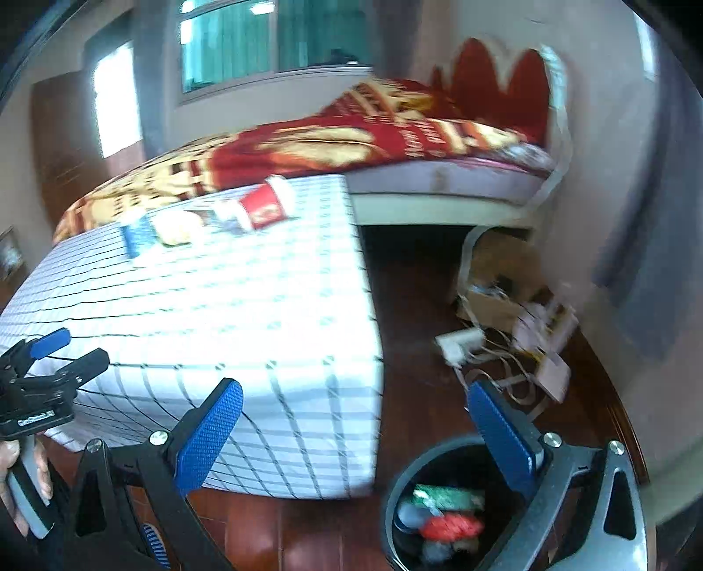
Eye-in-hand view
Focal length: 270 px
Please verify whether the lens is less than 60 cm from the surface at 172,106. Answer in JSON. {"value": false}
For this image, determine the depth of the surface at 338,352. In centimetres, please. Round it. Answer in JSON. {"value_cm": 21}
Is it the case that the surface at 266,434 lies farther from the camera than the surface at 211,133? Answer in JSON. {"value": false}
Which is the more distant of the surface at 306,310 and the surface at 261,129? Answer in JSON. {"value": "surface at 261,129"}
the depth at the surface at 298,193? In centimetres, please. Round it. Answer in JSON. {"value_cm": 51}
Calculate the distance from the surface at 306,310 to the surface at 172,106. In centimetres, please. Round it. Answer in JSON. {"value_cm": 249}
